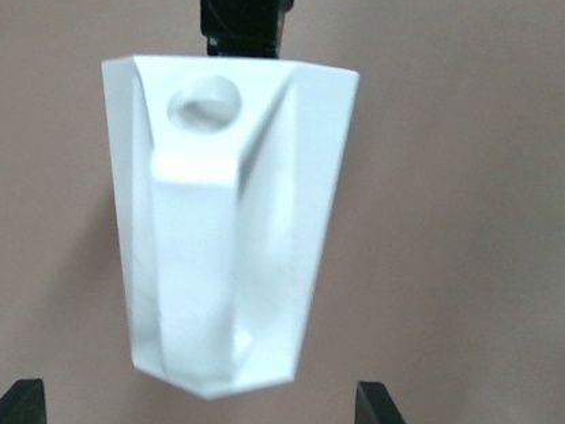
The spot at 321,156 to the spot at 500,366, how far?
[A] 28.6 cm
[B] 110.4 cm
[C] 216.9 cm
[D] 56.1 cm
D
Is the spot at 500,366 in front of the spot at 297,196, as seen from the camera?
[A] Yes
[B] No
B
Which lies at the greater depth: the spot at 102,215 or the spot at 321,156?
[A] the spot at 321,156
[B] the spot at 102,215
B
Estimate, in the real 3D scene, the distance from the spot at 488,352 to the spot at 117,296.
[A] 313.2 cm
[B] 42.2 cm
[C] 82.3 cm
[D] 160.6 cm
B
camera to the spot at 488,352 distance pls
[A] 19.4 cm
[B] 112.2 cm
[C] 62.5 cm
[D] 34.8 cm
C
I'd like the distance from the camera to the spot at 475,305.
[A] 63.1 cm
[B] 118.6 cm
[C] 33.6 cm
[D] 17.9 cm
A
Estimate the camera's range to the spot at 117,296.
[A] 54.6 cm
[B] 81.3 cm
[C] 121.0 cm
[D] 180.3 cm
A
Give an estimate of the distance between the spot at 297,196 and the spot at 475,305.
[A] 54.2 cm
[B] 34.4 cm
A
